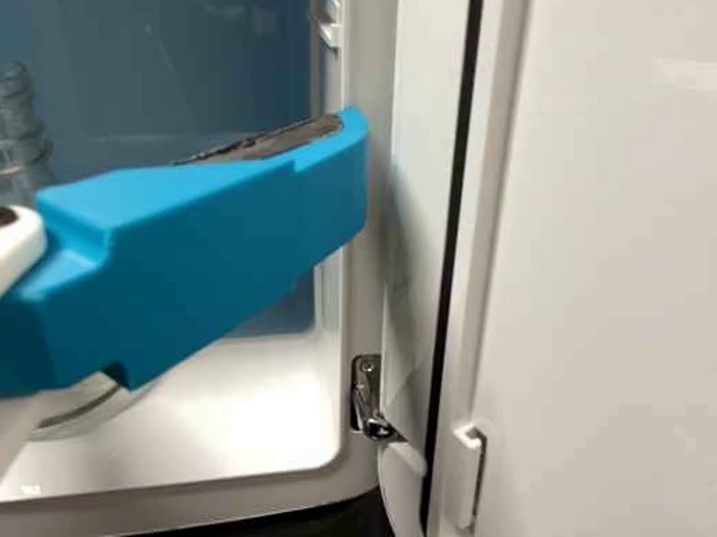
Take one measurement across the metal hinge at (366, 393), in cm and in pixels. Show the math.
Actual size: about 2.8 cm
Edges: (357, 357), (378, 440)
Size in pixels = sqrt((378 - 357)^2 + (440 - 357)^2) = 86 px
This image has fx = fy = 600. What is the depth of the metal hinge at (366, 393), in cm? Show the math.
Distance = focal length * actual size / size in pixels = 600 * 2.8 / 86 = 19.5 cm
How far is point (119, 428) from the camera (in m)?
0.248
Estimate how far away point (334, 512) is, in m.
0.240
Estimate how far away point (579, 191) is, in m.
0.128
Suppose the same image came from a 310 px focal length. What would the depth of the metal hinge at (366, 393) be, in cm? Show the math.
Distance = focal length * actual size / size in pixels = 310 * 2.8 / 86 = 10.1 cm
